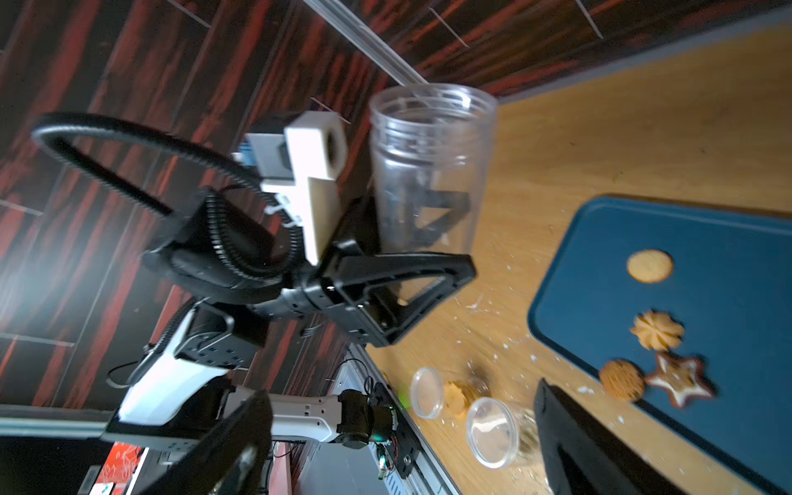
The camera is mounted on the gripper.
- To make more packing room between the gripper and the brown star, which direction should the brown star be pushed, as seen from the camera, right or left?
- right
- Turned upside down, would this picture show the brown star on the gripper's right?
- no
